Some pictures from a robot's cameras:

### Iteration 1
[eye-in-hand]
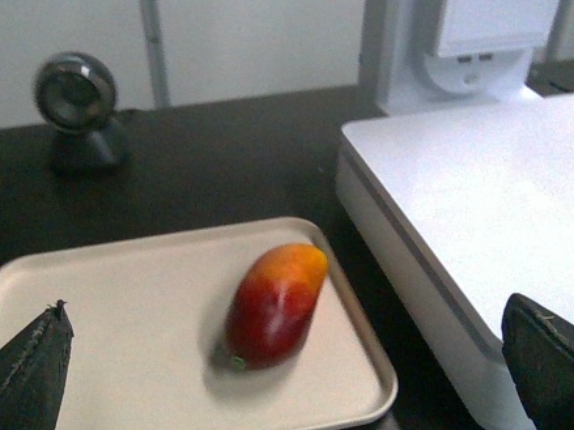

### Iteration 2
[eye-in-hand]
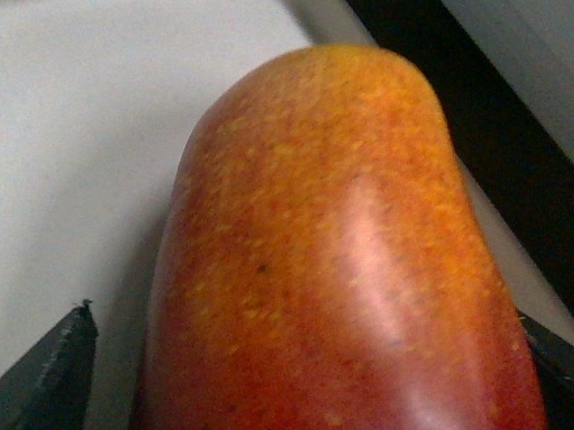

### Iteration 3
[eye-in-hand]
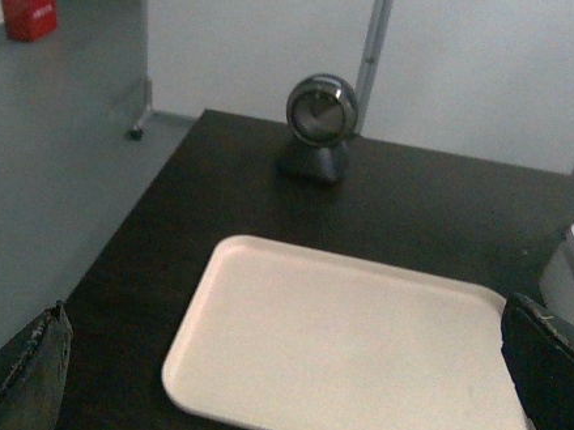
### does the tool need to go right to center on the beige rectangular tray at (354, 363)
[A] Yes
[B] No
[A]

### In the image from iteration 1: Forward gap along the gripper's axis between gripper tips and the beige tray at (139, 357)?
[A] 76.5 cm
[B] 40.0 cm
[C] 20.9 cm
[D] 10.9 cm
[C]

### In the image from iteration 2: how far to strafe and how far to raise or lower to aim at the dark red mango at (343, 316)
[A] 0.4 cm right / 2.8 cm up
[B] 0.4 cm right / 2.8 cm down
[A]

